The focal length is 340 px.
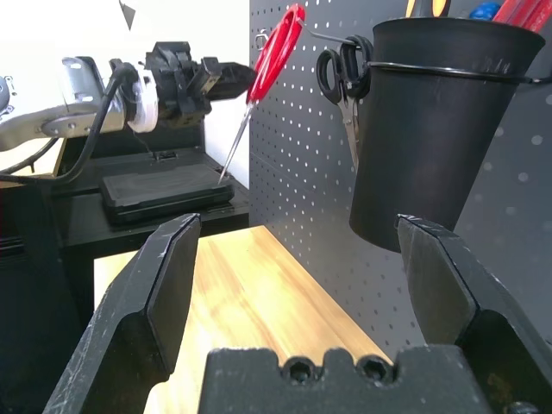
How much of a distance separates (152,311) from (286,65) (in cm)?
45.4

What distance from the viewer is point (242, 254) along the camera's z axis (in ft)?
1.80

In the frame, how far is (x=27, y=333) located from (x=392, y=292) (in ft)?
2.69

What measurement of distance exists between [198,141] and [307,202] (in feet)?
3.40

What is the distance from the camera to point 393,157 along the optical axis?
0.597 feet

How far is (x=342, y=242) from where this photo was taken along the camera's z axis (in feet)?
1.37

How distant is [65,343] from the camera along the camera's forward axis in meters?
0.65

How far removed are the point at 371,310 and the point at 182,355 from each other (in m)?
0.21

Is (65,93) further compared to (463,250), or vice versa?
(65,93)

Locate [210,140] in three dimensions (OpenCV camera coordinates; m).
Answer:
(-0.230, -0.243, 1.280)

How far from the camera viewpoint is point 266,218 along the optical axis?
617 mm

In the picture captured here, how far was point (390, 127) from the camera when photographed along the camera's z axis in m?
0.18

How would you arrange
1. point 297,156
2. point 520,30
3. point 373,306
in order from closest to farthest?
point 520,30 < point 373,306 < point 297,156

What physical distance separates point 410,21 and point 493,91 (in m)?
0.05

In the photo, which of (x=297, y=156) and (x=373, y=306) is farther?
(x=297, y=156)

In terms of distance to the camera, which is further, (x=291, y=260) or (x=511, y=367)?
(x=291, y=260)

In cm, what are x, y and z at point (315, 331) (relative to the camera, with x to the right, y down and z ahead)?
(5.0, 14.9, 40.2)

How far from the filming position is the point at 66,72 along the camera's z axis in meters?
0.23

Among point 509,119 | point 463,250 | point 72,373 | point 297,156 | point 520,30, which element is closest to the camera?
point 72,373

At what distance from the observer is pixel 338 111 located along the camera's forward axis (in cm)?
38.7

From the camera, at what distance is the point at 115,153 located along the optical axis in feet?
4.20

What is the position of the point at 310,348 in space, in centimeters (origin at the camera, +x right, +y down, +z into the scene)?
(4.2, 15.9, 37.8)

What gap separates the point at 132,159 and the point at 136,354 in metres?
1.25
